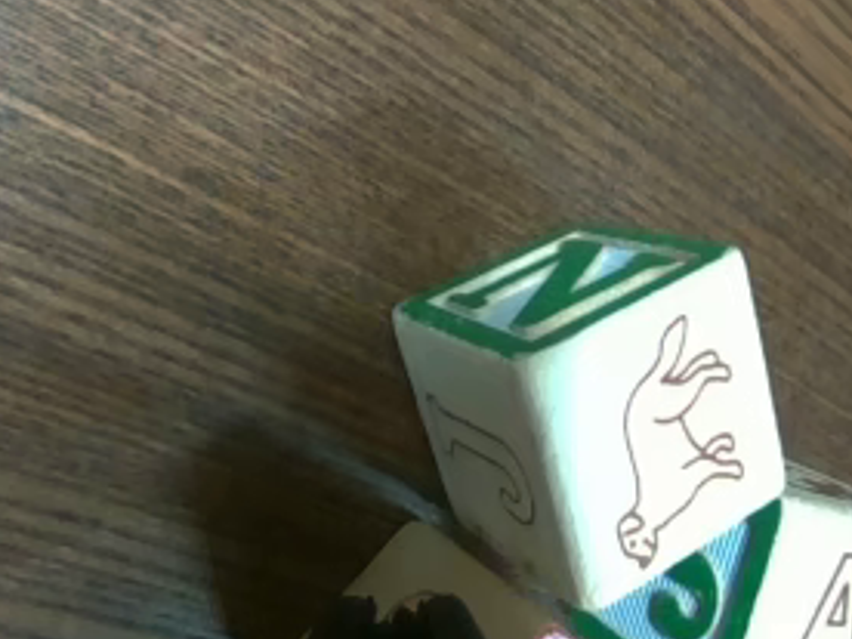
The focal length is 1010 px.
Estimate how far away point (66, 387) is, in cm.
10.4
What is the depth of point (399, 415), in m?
0.123
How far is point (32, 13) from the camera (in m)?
0.097
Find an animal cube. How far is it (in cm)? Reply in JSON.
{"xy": [584, 368], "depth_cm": 9.7}
